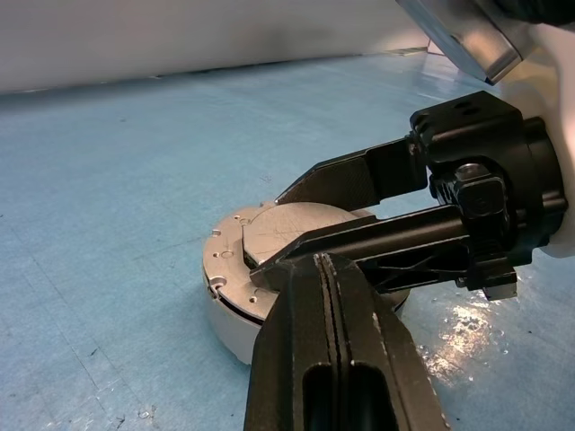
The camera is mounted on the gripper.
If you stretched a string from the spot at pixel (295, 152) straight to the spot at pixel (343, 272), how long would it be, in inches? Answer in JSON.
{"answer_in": 11.0}
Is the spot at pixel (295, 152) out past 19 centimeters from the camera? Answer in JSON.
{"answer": true}
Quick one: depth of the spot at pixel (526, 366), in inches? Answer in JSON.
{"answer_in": 6.7}
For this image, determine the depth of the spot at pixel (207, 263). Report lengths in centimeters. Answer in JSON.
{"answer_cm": 14.8}
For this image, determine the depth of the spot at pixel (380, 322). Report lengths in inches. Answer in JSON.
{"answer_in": 2.7}
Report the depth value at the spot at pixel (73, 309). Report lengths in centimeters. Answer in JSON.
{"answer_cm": 17.3}
